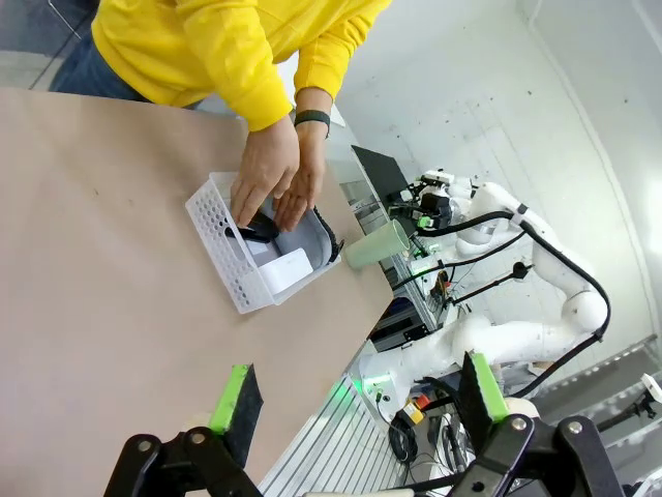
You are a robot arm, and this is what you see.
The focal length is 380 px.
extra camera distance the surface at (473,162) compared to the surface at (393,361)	168.7cm
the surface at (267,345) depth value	57.7cm
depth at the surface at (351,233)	109.0cm
